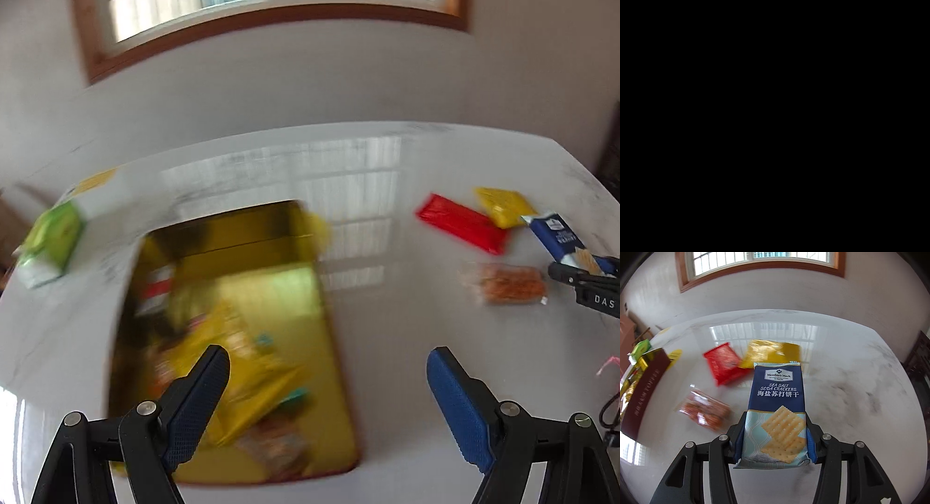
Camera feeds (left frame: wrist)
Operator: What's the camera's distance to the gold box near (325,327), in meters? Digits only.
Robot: 0.236
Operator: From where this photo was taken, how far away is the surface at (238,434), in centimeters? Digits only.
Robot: 15.0
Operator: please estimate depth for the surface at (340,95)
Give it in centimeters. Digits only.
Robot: 99.9
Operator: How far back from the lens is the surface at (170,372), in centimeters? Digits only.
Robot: 18.8
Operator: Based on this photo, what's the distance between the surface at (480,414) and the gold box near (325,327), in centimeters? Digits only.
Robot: 18.0
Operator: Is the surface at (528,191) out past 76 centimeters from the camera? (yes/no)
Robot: no
